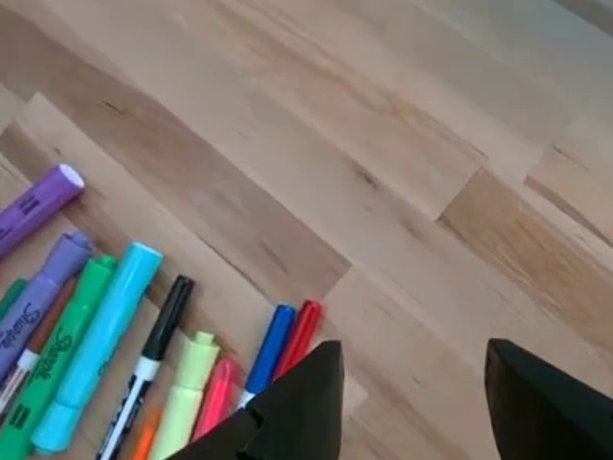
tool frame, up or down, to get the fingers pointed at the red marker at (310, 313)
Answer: Down
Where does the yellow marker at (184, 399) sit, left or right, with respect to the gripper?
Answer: Left
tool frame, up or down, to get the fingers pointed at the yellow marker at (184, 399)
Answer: Down
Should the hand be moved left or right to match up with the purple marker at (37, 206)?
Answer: Left
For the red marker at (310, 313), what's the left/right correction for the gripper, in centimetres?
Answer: Left by 4.1 cm
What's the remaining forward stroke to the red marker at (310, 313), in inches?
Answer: 5.7 in
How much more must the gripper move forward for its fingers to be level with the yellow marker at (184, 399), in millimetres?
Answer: 128 mm
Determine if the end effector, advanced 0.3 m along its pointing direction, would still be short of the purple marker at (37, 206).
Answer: Nope
